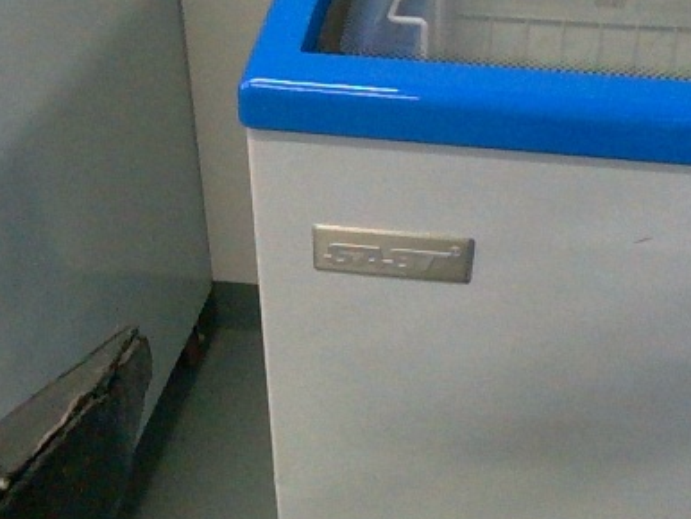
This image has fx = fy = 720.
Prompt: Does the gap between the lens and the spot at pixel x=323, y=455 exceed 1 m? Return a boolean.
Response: false

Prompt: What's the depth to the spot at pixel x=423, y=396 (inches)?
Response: 14.8 in, roughly.

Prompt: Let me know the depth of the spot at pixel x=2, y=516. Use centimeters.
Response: Maybe 6.9 cm.

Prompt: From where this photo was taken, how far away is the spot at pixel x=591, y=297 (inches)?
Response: Its depth is about 12.7 in.

